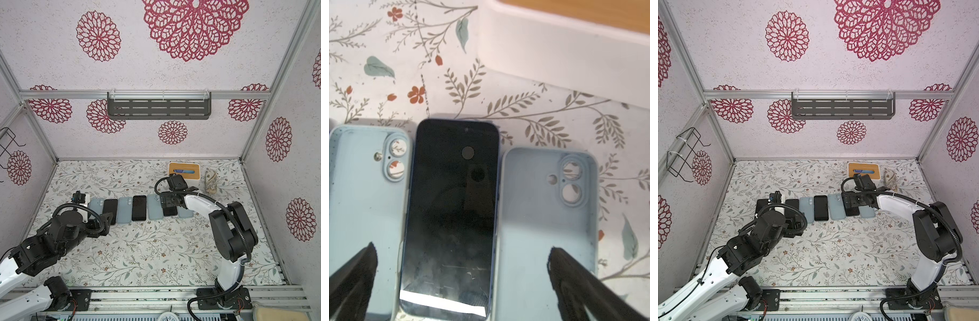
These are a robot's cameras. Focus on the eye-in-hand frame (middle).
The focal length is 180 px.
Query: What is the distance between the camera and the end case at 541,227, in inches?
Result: approx. 6.2 in
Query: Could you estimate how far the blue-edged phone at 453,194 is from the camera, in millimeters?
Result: approx. 150 mm
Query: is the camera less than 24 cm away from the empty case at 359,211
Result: yes
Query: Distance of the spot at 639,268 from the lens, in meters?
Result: approx. 0.162 m
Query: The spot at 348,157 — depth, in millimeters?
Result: approx. 145 mm
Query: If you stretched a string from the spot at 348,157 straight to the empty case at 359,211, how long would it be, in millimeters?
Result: approx. 46 mm
